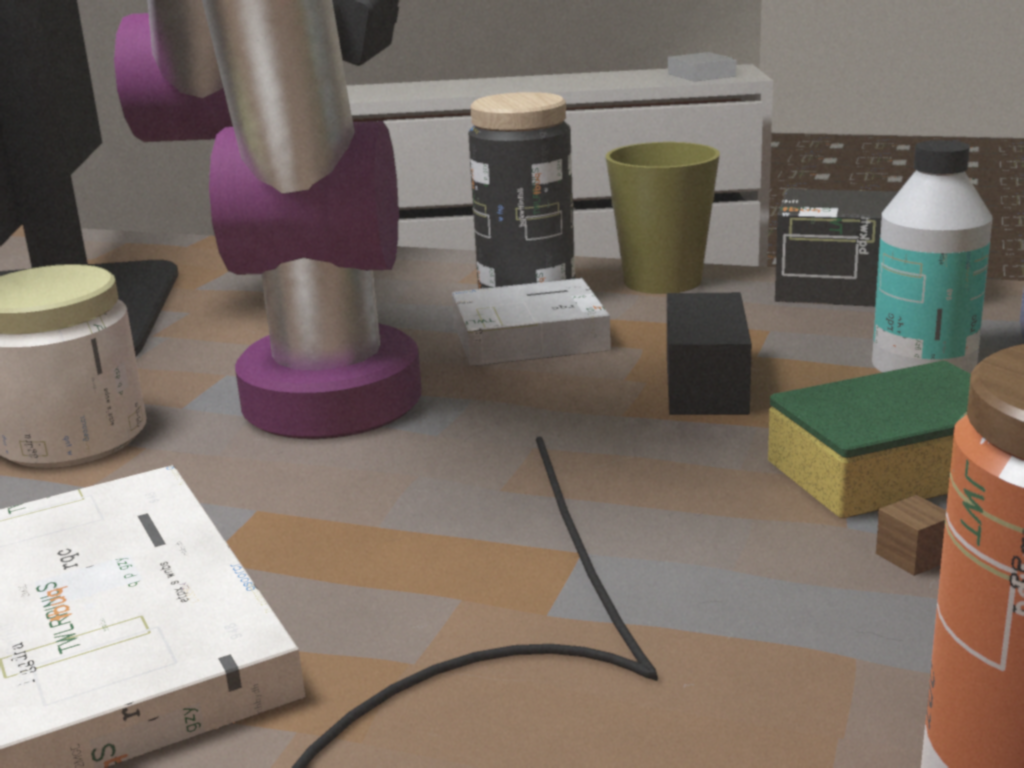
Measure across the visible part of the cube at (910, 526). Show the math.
True span ≈ 3.5 cm
Edges: (906, 571), (914, 496)
Span in pixels = sqrt((914 - 906)^2 + (571 - 496)^2) = 75 px
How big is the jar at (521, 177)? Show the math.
True span ≈ 13.1 cm
Edges: (517, 93), (528, 283)
Span in pixels = sqrt((528 - 517)^2 + (283 - 93)^2) = 190 px
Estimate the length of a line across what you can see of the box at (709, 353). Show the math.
True span ≈ 4.7 cm
Edges: (667, 353), (751, 353)
Span in pixels = 751 - 667 = 84 px
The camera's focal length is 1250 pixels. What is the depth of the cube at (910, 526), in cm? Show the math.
Depth = focal length * true span / span in pixels = 1250 * 3.5 / 75 = 58.3 cm
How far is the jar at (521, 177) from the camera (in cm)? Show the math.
Depth = focal length * true span / span in pixels = 1250 * 13.1 / 190 = 86.2 cm
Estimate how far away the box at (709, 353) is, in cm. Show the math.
Depth = focal length * true span / span in pixels = 1250 * 4.7 / 84 = 69.9 cm
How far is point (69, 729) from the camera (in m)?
0.448
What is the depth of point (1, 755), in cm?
43.9
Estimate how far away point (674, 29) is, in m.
5.278
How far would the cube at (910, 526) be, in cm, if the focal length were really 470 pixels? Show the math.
Depth = focal length * true span / span in pixels = 470 * 3.5 / 75 = 21.9 cm
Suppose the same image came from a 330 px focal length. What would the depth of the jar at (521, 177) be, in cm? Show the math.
Depth = focal length * true span / span in pixels = 330 * 13.1 / 190 = 22.8 cm
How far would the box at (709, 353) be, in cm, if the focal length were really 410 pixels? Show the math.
Depth = focal length * true span / span in pixels = 410 * 4.7 / 84 = 22.9 cm
